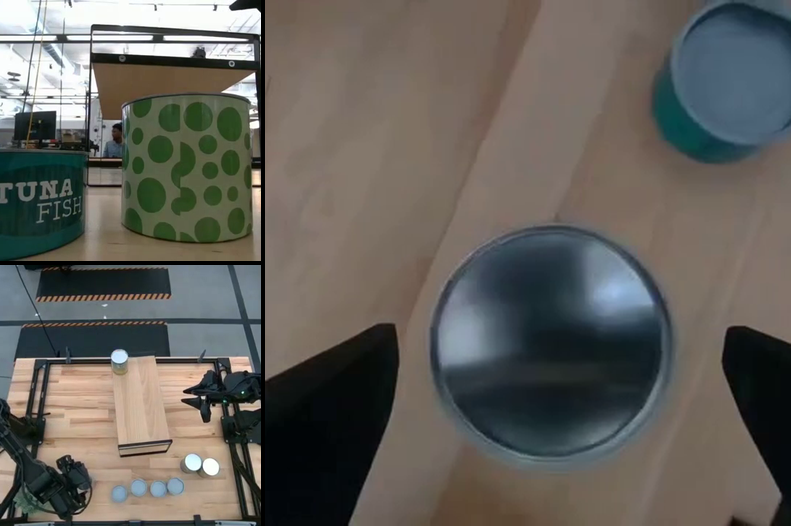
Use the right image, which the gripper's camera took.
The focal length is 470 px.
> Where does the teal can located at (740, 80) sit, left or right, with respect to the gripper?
right
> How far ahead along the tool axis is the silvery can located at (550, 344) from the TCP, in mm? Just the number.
17
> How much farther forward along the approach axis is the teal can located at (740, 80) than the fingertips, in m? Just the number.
0.125
